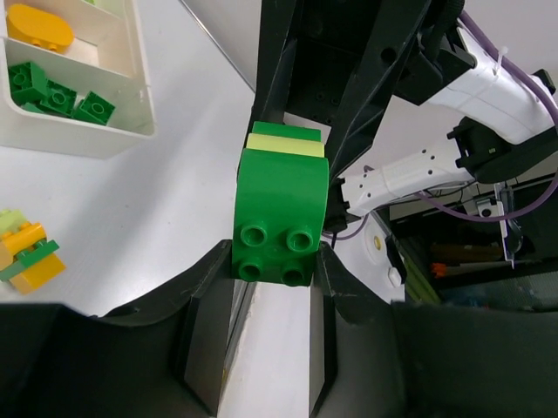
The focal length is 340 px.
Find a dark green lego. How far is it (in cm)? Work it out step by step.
Position in the image: (28, 78)
Endpoints: (23, 64), (32, 101)
Size in pixels = sqrt((32 - 23)**2 + (101 - 64)**2) = 38 px
Physical size ~ 3.7 cm
Distance from the camera = focal length * physical size / size in pixels = 340 * 3.7 / 38 = 33.1 cm
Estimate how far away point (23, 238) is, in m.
0.282
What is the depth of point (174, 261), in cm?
46.3
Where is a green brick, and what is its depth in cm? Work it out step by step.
Position in the image: (264, 128)
Endpoints: (252, 126), (320, 136)
Size in pixels = sqrt((320 - 252)**2 + (136 - 126)**2) = 69 px
Physical size ~ 2.9 cm
Distance from the camera = focal length * physical size / size in pixels = 340 * 2.9 / 69 = 14.3 cm
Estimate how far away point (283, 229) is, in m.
0.125
